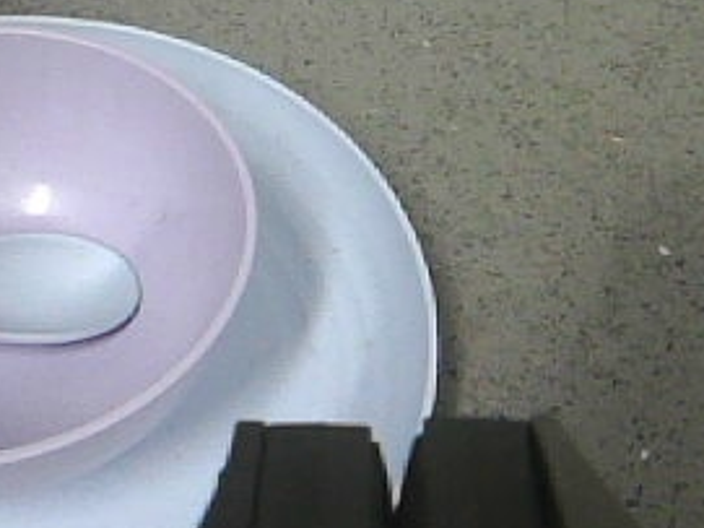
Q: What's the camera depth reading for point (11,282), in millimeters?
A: roughly 351 millimeters
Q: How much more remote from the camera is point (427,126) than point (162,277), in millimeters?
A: roughly 74 millimeters
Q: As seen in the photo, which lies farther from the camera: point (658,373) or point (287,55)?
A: point (287,55)
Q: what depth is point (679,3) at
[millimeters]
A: roughly 486 millimeters
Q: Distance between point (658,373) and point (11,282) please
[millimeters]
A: roughly 184 millimeters
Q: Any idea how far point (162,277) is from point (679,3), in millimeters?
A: roughly 243 millimeters
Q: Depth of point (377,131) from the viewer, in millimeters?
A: roughly 424 millimeters
